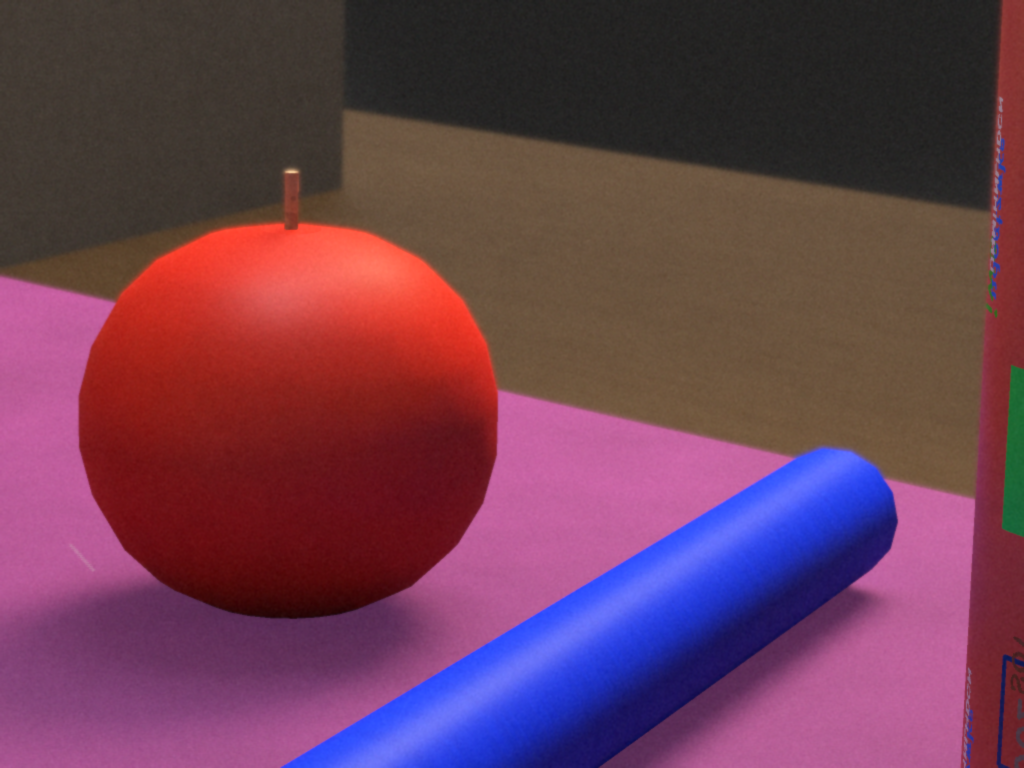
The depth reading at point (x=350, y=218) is five hundred sixty-six centimetres.
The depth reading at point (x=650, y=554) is fifty-five centimetres.
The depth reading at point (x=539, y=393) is four hundred forty centimetres.
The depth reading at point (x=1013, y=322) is forty-eight centimetres.
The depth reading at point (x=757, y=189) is six hundred five centimetres.
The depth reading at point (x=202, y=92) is five hundred fifty-five centimetres.
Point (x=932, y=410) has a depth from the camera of four hundred thirty-five centimetres.
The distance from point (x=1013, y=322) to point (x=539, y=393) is three hundred ninety-two centimetres.
